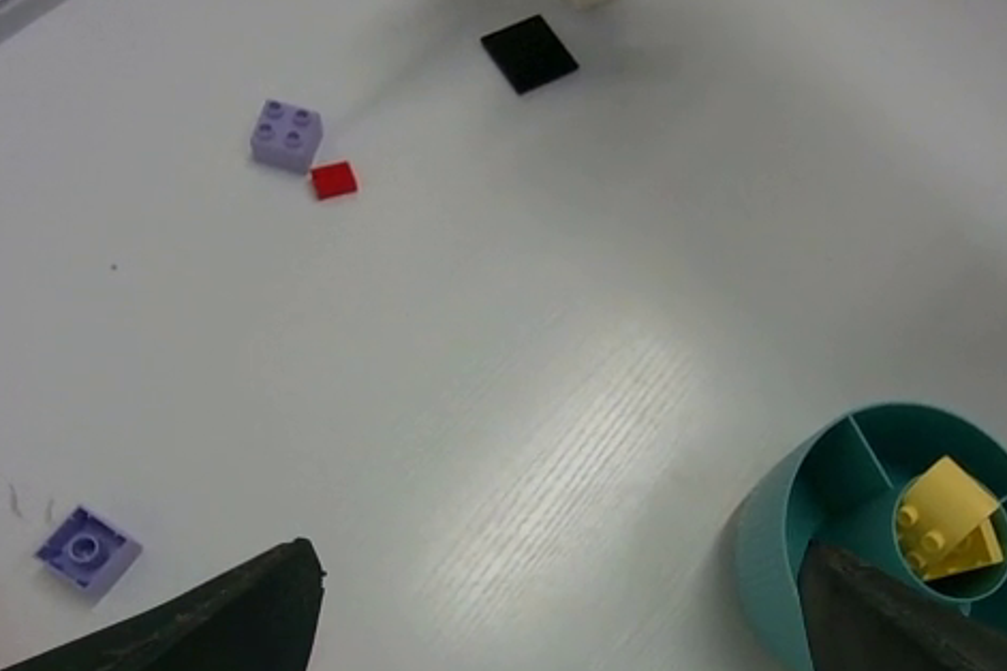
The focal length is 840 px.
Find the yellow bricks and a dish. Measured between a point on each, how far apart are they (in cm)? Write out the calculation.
Yellow bricks: at (948, 520), depth ≈ 37.1 cm
Dish: at (768, 560), depth ≈ 40.6 cm
Gap across the image ≈ 7.6 cm
Depth gap = 40.6 − 37.1 = 3.5 cm
Straight-line distance = √(gap across the image² + depth gap²) = √(7.6² + 3.5²) = 8.4 cm
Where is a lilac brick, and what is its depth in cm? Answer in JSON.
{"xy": [88, 550], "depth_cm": 40.7}
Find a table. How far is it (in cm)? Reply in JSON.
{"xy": [561, 567], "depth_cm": 46.3}
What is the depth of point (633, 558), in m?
0.472
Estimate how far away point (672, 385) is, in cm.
50.7
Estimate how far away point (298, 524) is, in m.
0.443
